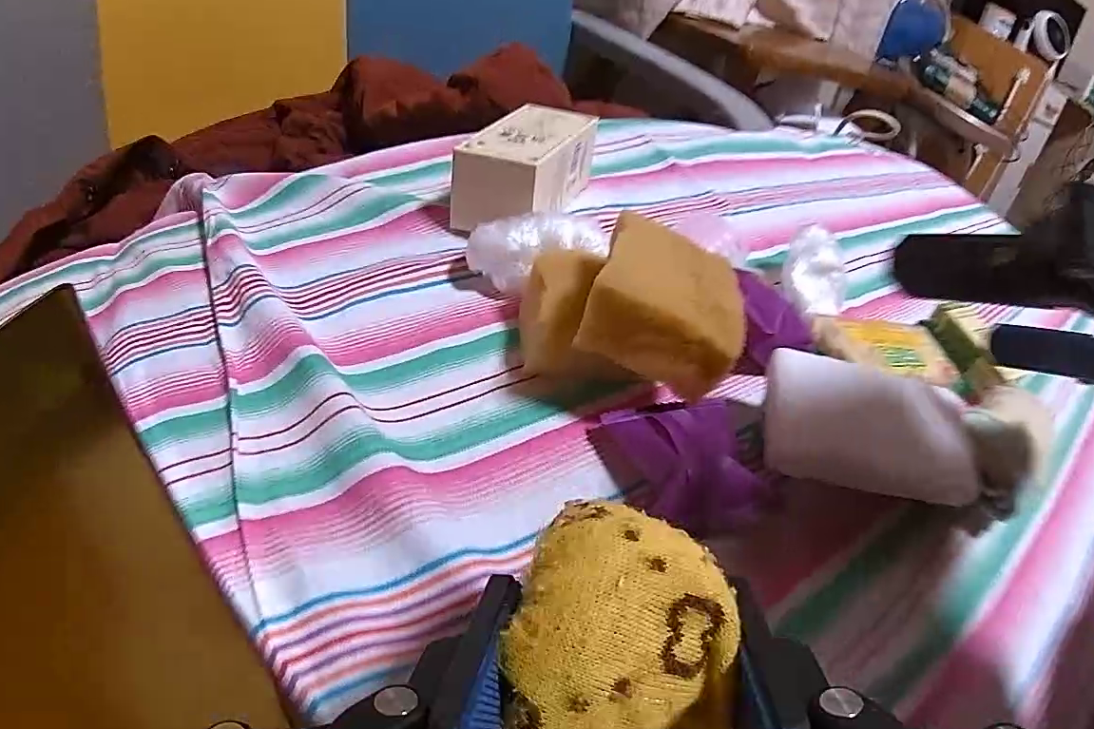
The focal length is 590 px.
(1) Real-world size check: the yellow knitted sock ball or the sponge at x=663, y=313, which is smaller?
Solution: yellow knitted sock ball
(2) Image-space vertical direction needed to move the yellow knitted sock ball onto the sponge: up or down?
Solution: up
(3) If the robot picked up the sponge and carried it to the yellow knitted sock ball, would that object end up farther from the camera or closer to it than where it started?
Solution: closer
